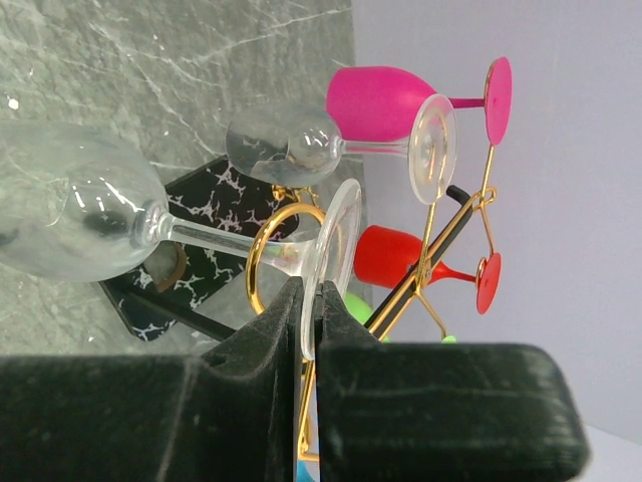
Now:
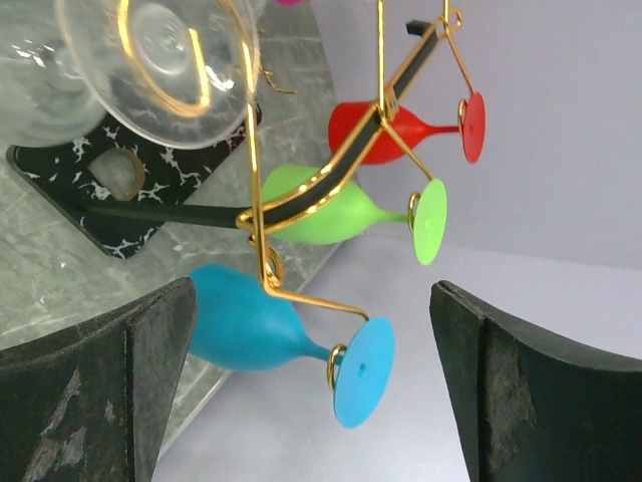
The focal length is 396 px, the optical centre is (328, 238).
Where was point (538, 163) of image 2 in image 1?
[543, 315]
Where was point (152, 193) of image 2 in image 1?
[188, 283]
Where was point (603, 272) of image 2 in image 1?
[597, 435]
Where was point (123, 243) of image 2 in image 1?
[150, 327]
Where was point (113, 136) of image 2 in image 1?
hidden
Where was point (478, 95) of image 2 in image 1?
[498, 255]
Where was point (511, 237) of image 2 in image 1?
hidden
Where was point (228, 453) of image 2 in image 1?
out of view
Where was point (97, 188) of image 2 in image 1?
[143, 274]
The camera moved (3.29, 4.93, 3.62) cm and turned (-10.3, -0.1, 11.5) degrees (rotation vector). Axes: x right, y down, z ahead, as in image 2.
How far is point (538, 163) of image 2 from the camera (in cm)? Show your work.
In image 1: (543, 315)
Lens distortion: small
Corrected for the turn = (543, 315) rotated by (10.3, 0.1, -11.5) degrees = (546, 200)
Shift in y = 200 − 163 = 37 px
Pixels from centre = 200 − 238 = -38 px
Depth = (focal length × move down − pixels from centre × move ahead) / shift = (396 × 4.93 − (-38) × 3.62) / 37 = (1952.28 − (-137.56)) / 37 = 2089.84 / 37 = 56.5 cm
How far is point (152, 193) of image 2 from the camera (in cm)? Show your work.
In image 1: (188, 283)
Lens distortion: small
Corrected for the turn = (188, 283) rotated by (10.3, 0.1, -11.5) degrees = (195, 239)
Shift in y = 239 − 193 = 46 px
Pixels from centre = 239 − 238 = 1 px
Depth = (focal length × move down − pixels from centre × move ahead) / shift = (396 × 4.93 − 1 × 3.62) / 46 = (1952.28 − 3.62) / 46 = 1948.66 / 46 = 42.4 cm
